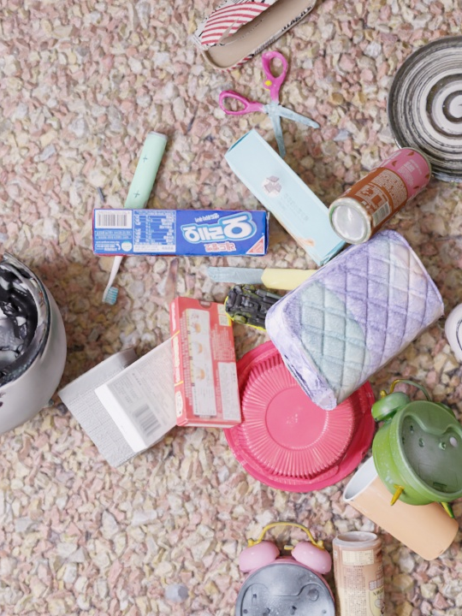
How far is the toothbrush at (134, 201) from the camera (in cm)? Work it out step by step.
Opposite edges: (158, 132), (104, 302)
Physical span across the line of sight ≈ 22.2 cm
Span in the image = √((158 - 104)² + (302 - 132)²) = 178 px
Focal length ≈ 790 px
Distance = focal length × physical span / span in the image = 790 × 22.2 / 178 = 98.5 cm
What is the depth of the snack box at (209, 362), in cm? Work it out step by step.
Opposite edges: (201, 300), (209, 426)
Physical span across the line of sight ≈ 14.9 cm
Span in the image = √((209 - 201)² + (426 - 300)²) = 126 px
Distance = focal length × physical span / span in the image = 790 × 14.9 / 126 = 93.4 cm
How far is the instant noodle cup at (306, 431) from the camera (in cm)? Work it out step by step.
Opposite edges: (223, 431), (374, 431)
Physical span across the line of sight ≈ 18.1 cm
Span in the image = 374 - 223 = 151 px
Distance = focal length × physical span / span in the image = 790 × 18.1 / 151 = 94.7 cm
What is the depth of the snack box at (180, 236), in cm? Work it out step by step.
Opposite edges: (92, 232), (268, 232)
Physical span across the line of sight ≈ 21.1 cm
Span in the image = 268 - 92 = 176 px
Distance = focal length × physical span / span in the image = 790 × 21.1 / 176 = 94.7 cm
